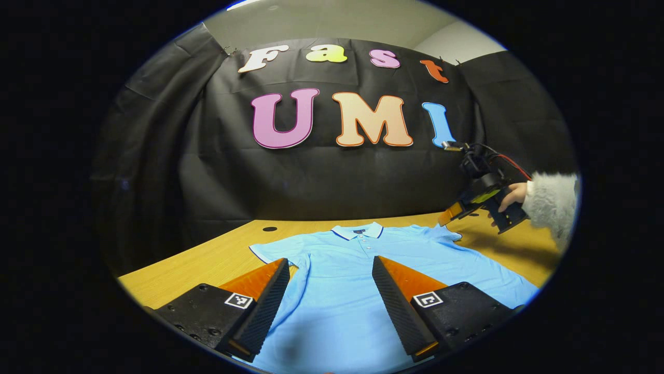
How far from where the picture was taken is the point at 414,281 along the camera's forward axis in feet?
0.302

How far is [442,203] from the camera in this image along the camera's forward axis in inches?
25.56

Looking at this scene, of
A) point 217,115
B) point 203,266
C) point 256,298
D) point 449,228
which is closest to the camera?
point 256,298

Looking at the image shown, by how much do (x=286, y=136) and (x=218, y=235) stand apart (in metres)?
0.615

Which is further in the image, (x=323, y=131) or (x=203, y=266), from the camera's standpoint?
(x=323, y=131)

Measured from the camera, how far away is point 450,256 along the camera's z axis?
248mm

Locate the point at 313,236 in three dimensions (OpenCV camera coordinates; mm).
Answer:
(-53, 147, 452)

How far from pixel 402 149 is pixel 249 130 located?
2.213ft

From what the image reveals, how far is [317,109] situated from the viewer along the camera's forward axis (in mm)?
622

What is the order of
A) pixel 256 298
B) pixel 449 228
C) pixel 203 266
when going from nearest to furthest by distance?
pixel 256 298 < pixel 203 266 < pixel 449 228

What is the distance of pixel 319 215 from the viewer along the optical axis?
66.5cm

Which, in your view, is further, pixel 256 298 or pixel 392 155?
pixel 392 155

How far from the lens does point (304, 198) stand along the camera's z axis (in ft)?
2.157

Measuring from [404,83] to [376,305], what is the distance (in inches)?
37.60

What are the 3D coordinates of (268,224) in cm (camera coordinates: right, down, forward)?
(-24.5, 14.7, 60.3)

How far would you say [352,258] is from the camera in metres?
0.306

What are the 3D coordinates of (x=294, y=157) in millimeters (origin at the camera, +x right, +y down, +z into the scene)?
(-148, -154, 642)

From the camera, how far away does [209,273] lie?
21.0 cm

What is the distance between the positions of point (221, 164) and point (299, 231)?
504 mm

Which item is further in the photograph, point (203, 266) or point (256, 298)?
point (203, 266)

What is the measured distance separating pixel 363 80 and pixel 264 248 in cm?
85.6

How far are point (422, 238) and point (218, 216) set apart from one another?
2.666 ft

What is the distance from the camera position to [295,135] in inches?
24.82
